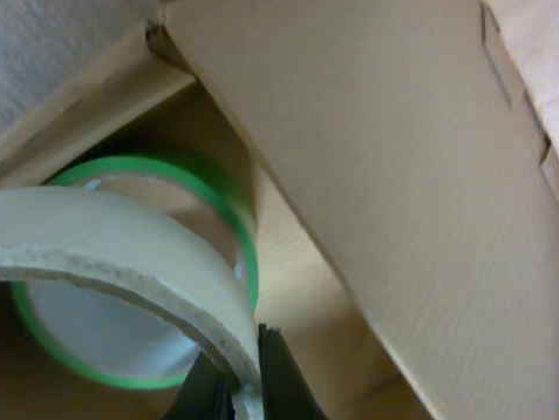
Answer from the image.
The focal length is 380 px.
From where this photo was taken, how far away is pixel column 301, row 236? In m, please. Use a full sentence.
In this image, the depth of pixel column 301, row 236 is roughly 0.188 m.
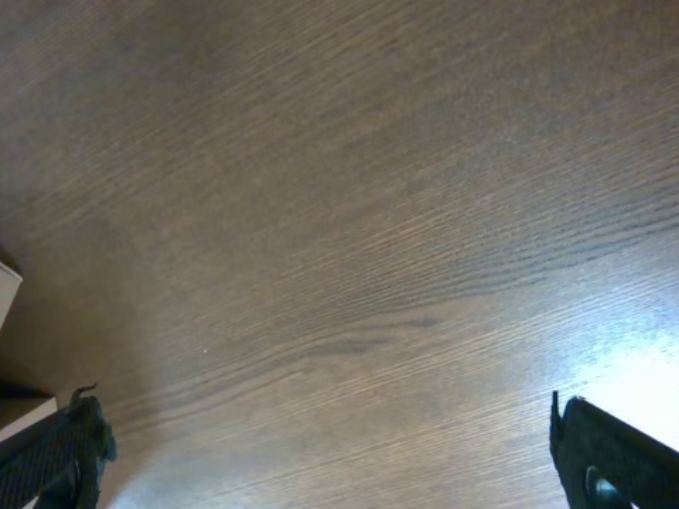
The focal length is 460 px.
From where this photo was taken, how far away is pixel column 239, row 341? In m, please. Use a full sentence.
In this image, the depth of pixel column 239, row 341 is roughly 0.342 m.
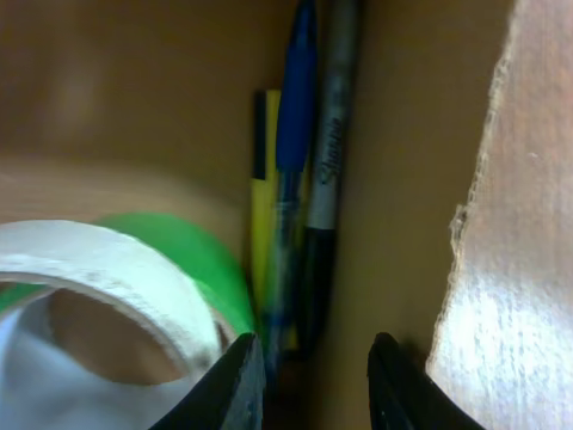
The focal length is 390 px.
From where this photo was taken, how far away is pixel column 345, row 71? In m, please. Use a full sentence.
In this image, the depth of pixel column 345, row 71 is roughly 0.135 m.
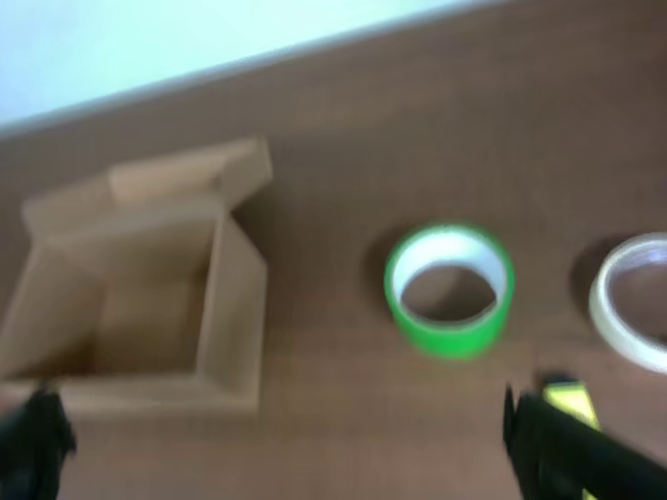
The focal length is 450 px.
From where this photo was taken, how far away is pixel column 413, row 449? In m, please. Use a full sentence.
In this image, the depth of pixel column 413, row 449 is roughly 0.328 m.
